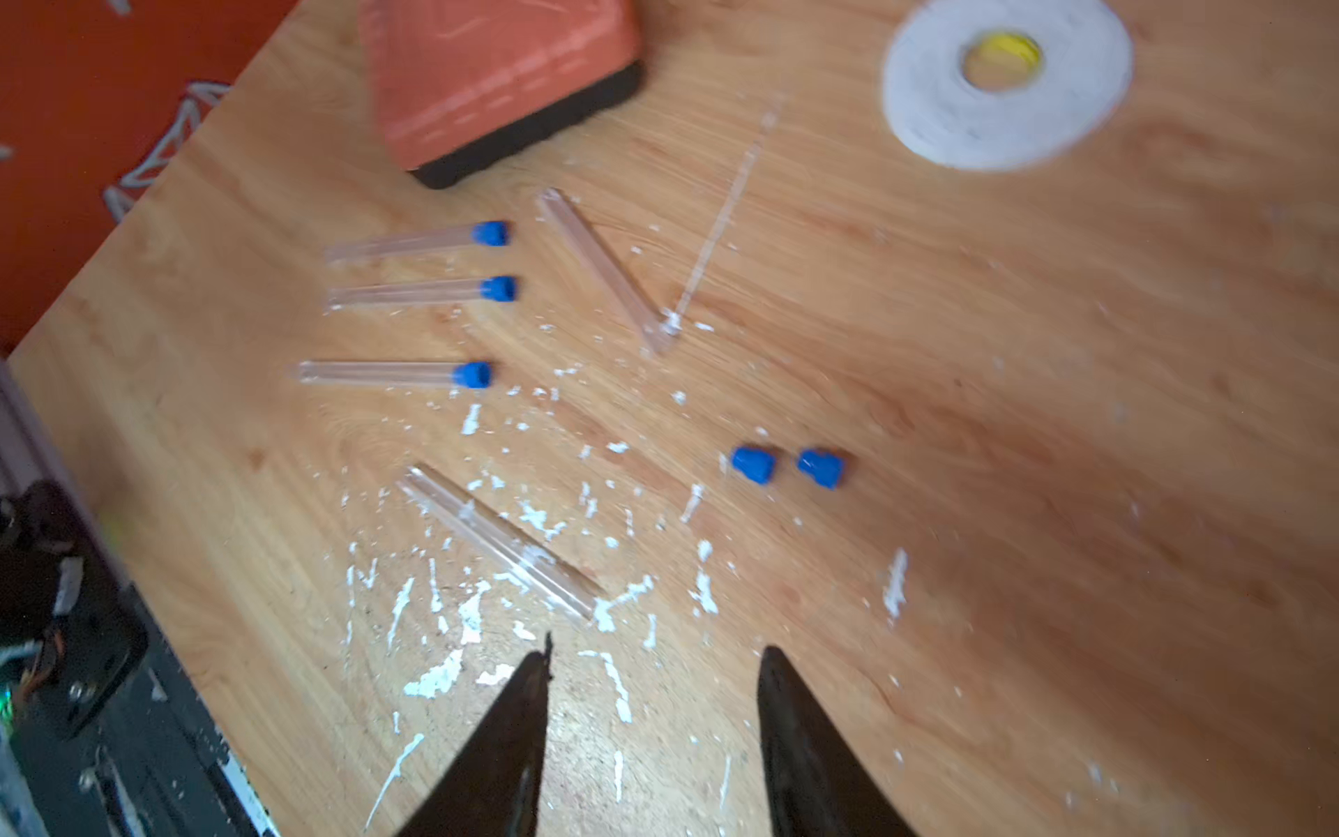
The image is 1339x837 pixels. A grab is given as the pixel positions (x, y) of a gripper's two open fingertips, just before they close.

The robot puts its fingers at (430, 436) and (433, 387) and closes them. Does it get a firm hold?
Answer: No

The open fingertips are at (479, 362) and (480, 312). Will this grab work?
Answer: No

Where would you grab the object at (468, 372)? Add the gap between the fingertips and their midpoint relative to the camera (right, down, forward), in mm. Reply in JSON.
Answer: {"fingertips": [[471, 408], [472, 355]], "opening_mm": 35, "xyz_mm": [-120, -16, 307]}

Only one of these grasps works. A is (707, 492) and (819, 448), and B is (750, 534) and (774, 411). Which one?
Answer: B

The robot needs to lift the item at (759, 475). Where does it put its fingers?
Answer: [[741, 502], [763, 433]]

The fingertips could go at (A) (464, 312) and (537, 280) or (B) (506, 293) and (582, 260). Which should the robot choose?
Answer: A

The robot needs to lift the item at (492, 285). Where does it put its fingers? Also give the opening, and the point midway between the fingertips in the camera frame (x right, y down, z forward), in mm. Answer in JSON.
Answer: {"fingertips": [[499, 336], [503, 255]], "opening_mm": 59, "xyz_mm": [-105, -72, 320]}

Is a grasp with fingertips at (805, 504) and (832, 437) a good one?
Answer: Yes

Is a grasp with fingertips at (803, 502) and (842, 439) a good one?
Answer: Yes

